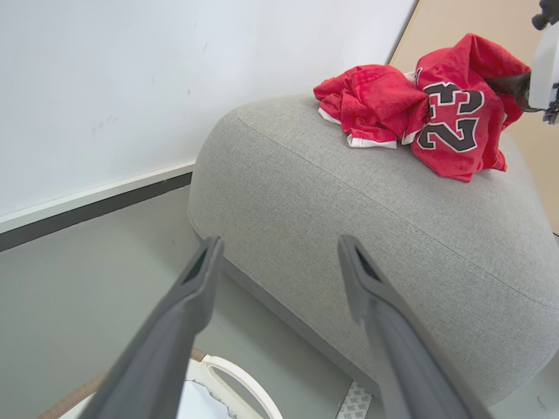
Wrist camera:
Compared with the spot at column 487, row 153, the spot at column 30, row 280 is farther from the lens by 6.7 centimeters.
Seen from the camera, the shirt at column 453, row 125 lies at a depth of 35.7 centimeters.
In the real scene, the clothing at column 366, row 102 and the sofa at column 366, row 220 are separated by 17.1 centimeters, point to point.
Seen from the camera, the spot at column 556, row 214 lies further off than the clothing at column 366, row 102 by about 86.8 centimeters.
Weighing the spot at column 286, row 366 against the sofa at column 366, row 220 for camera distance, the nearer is the sofa at column 366, row 220.
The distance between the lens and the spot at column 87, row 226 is 57.9 centimeters.
